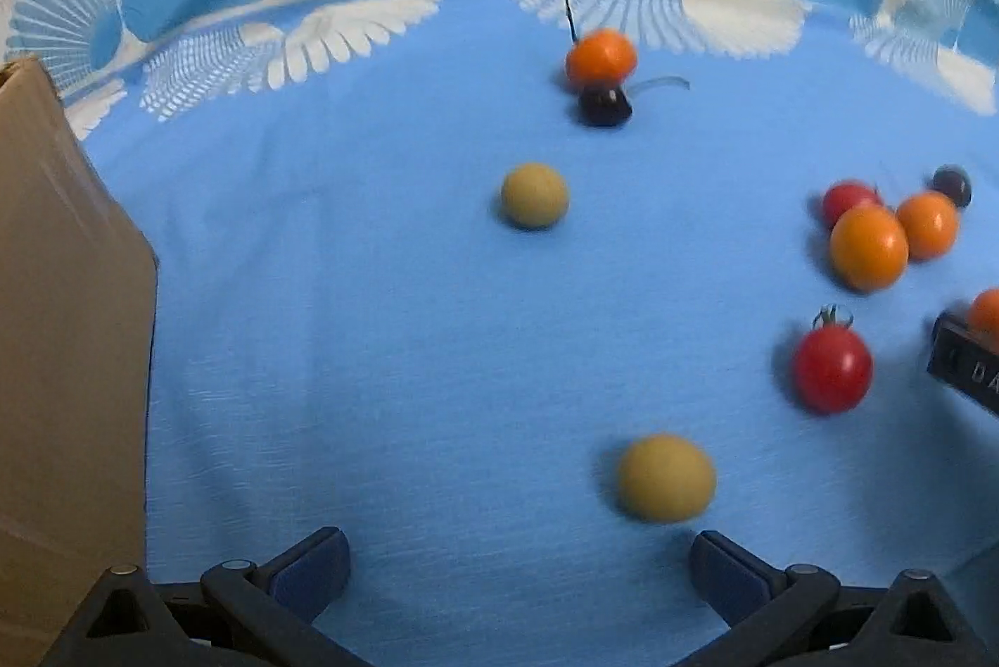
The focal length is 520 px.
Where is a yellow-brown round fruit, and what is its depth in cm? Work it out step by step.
Position in the image: (668, 480)
Opposite edges: (666, 434), (666, 522)
Span in pixels = 522 - 434 = 88 px
Actual span: about 2.6 cm
Depth = focal length * actual span / span in pixels = 520 * 2.6 / 88 = 15.4 cm
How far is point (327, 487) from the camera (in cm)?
15.9
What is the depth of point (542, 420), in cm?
17.0
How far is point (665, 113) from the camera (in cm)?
24.1
